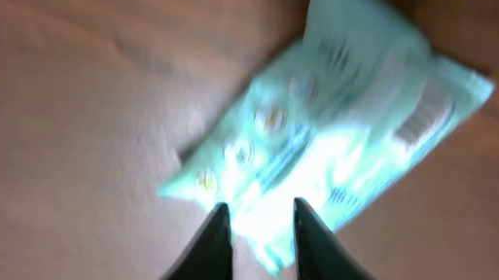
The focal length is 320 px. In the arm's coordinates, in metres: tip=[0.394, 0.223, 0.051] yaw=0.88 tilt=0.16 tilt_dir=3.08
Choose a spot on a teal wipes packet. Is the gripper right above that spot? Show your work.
Teal wipes packet: at (358, 99)
Going straight down, the gripper lands at: (263, 157)
Gap right in the image ~ 0.038 m
Gap up in the image ~ 0.030 m
Image right, in the arm's axes = (cos(yaw), sin(yaw)) = (cos(0.88), sin(0.88)) = (0.637, 0.771)
Image up, in the arm's axes = (-sin(yaw), cos(yaw)) = (-0.771, 0.637)
Move = gap right * image right + gap up * image up = 0.038 * (0.637, 0.771) + 0.030 * (-0.771, 0.637) = (0.001, 0.048) m
Goal = tip + move = (0.394, 0.223) + (0.001, 0.048) = (0.395, 0.271) m
Length of the move = sqrt(0.001**2 + 0.048**2) = 0.048 m
Lined up (within 0.02 m)? 0.048 >= 0.02, so no
